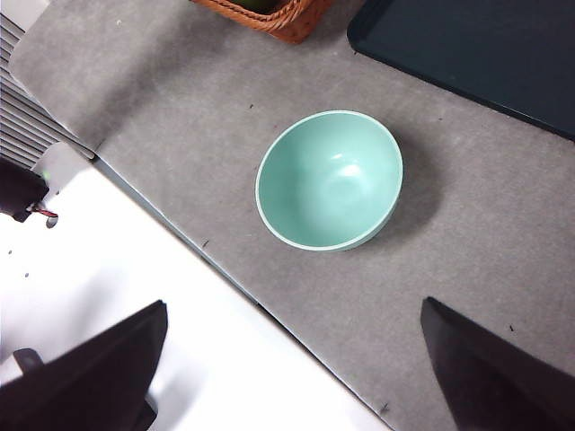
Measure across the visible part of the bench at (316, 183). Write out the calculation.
Actual size ≈ 25.6 cm
Edge pixels: (231, 281), (411, 77)
Size in pixels = √((411 - 231)² + (281 - 77)²) = 272 px
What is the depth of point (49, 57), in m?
0.620
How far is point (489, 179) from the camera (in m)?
0.325
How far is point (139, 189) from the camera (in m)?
0.463
